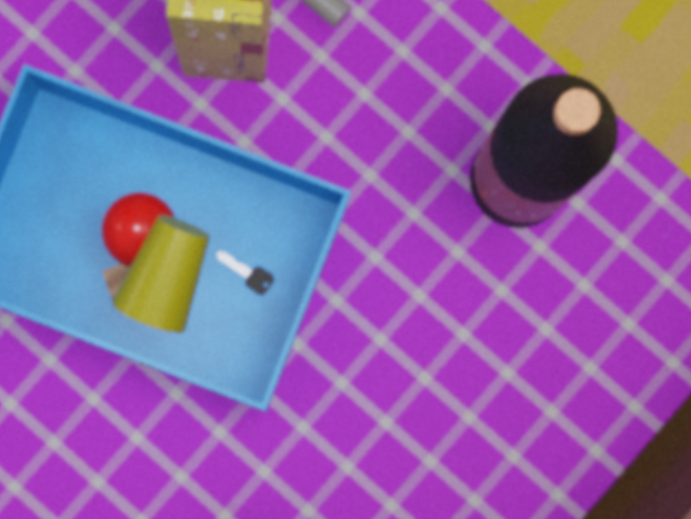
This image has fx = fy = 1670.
The ball at x=131, y=224: less than 70cm from camera? Yes or no?
Answer: No
The cup at x=164, y=274: less than 100cm from camera? Yes or no?
Answer: No
The bottle at x=544, y=151: less than 300cm from camera? Yes or no?
Answer: Yes
The spot at x=261, y=274: less than 100cm from camera? Yes or no?
Answer: No
The spot at x=78, y=241: less than 70cm from camera? Yes or no?
Answer: No
The spot at x=500, y=219: less than 290cm from camera? Yes or no?
Answer: Yes
